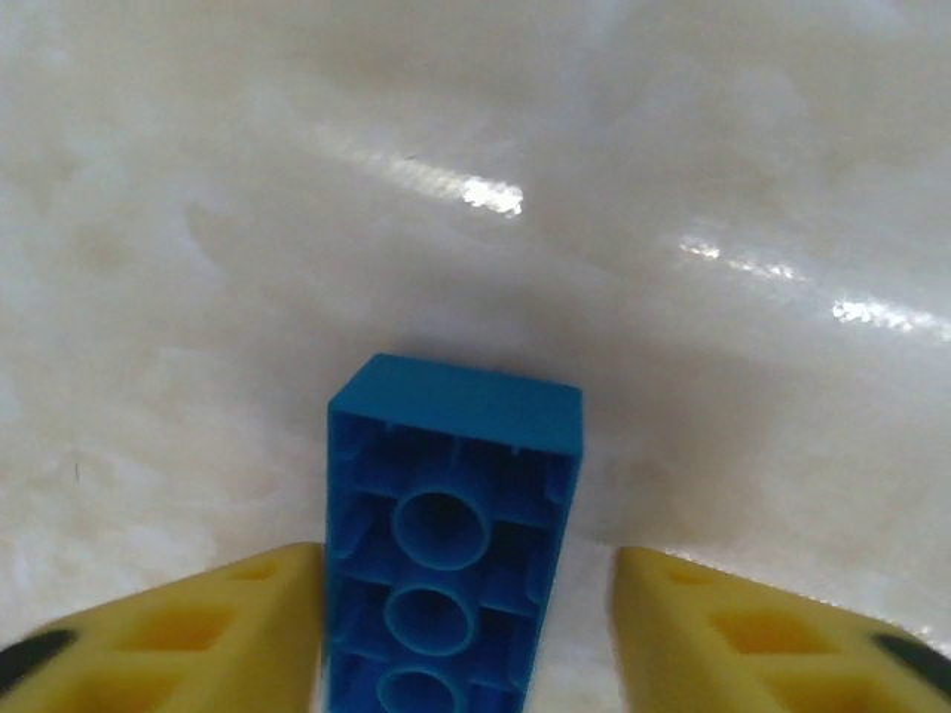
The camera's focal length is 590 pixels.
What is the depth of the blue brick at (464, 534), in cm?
8.3
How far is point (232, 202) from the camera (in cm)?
9.0
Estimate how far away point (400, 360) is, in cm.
9.2
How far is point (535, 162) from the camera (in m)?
0.080
